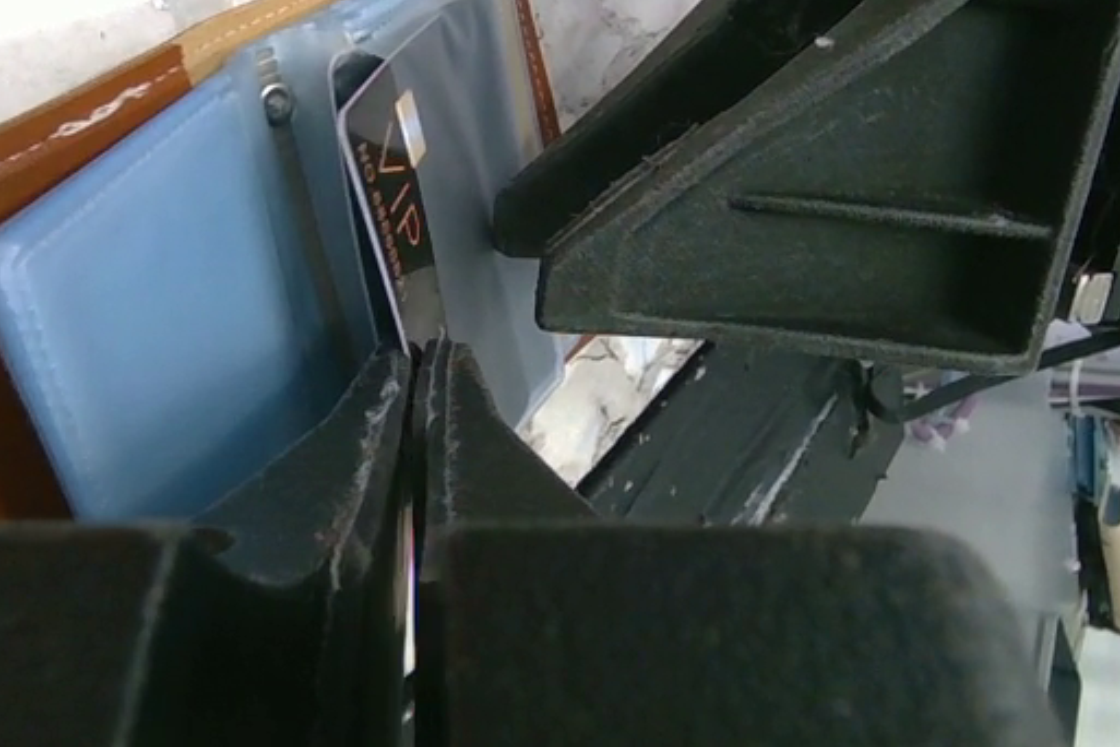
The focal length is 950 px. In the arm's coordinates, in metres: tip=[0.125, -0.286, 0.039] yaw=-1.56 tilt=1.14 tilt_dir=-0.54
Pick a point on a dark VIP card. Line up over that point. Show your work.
Dark VIP card: pixel (383, 132)
Where the gripper would land: (304, 350)
Gap right in the picture: about -0.005 m (measured in the arm's xy plane; from this camera angle, the point appears right of the landing spot)
Gap up in the picture: about 0.036 m
Picture right, in the arm's axes = (cos(yaw), sin(yaw)) = (cos(-1.56), sin(-1.56)) = (0.011, -1.000)
Picture up, in the arm's axes = (-sin(yaw), cos(yaw)) = (1.000, 0.011)
Move = gap right * picture right + gap up * picture up = -0.005 * (0.011, -1.000) + 0.036 * (1.000, 0.011) = (0.036, 0.005) m
Target = tip + move = (0.125, -0.286) + (0.036, 0.005) = (0.161, -0.281) m
Length of the move = sqrt(0.036^2 + 0.005^2) = 0.036 m
Lined up before moving (within 0.02 m)? 0.036 >= 0.02, so no
